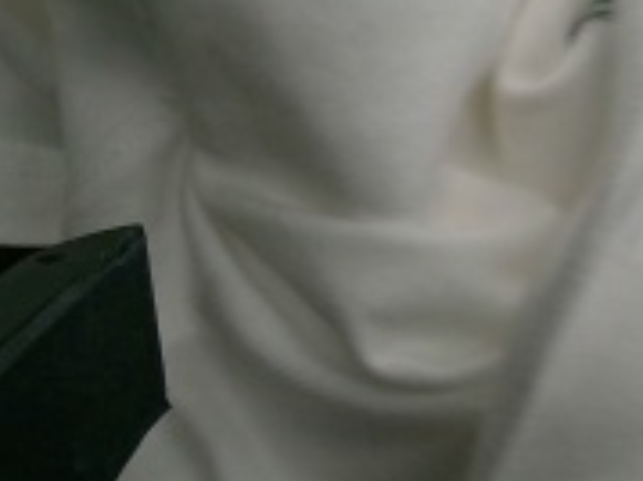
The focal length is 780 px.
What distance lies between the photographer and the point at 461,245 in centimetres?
9.9

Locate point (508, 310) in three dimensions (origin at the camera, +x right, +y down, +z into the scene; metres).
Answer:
(0.025, 0.009, 0.101)

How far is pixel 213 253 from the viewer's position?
0.369ft

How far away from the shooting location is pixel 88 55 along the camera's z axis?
4.83 inches

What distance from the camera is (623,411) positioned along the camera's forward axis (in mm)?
98

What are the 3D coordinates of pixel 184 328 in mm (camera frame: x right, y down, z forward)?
(-18, 12, 109)

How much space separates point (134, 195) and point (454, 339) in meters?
0.047

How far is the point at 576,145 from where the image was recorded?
101mm

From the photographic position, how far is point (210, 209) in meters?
0.113

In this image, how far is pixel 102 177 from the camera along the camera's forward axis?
111 millimetres

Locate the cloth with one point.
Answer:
[422,202]

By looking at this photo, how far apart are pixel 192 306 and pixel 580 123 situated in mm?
58

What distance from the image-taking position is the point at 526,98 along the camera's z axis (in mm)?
100
